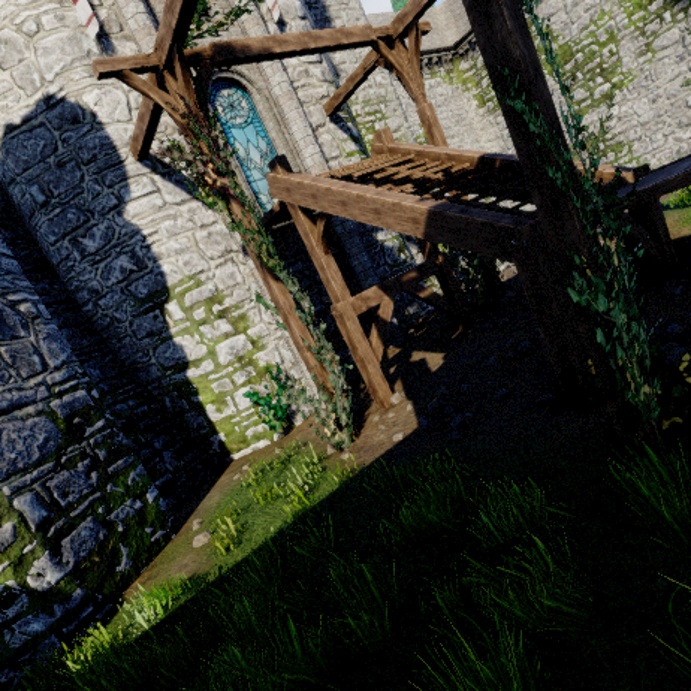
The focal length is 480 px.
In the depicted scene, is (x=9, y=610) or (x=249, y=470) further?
(x=249, y=470)

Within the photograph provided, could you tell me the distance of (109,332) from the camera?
1285cm

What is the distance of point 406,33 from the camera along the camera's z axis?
1189 centimetres

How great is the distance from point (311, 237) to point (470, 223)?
4.26 metres

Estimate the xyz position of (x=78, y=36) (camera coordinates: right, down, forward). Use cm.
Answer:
(-597, -689, 1189)

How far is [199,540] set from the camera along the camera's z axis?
8117mm

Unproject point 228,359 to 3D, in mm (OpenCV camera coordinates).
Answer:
(-2984, 414, 12537)

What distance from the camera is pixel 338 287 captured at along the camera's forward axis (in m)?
10.5

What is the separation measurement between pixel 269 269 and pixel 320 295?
4742 mm

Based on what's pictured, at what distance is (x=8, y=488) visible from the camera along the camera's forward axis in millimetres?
6849

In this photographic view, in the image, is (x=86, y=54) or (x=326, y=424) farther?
(x=86, y=54)

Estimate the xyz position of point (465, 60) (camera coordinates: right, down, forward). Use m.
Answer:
(8.50, -19.66, 34.76)

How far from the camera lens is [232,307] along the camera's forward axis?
12732 millimetres

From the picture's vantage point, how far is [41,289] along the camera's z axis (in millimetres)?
12465

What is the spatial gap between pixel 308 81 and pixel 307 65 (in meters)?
0.49

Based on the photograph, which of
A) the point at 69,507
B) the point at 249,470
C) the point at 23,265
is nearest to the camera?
the point at 69,507

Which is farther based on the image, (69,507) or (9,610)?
(69,507)

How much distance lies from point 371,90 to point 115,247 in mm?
13141

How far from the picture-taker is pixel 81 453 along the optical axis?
26.8 feet

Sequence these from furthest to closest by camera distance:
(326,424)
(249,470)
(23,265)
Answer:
(23,265), (249,470), (326,424)

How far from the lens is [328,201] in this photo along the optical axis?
929 cm

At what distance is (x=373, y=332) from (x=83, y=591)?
713 centimetres

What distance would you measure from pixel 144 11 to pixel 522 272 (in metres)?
11.2
